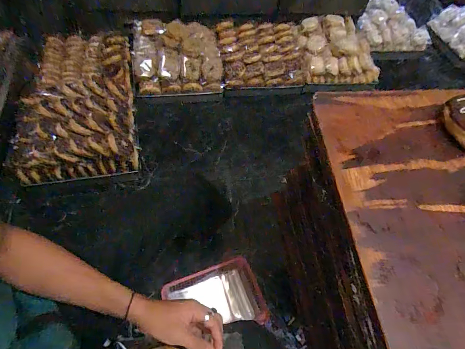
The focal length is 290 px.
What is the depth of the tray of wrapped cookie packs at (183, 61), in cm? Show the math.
Edge pixels: (132, 62), (222, 62)
Actual size ≈ 41.6 cm
Size in the image = 222 − 132 = 90 px
Distance from the camera = focal length × actual size ÷ size in the image = 290 × 41.6 ÷ 90 = 134.0 cm
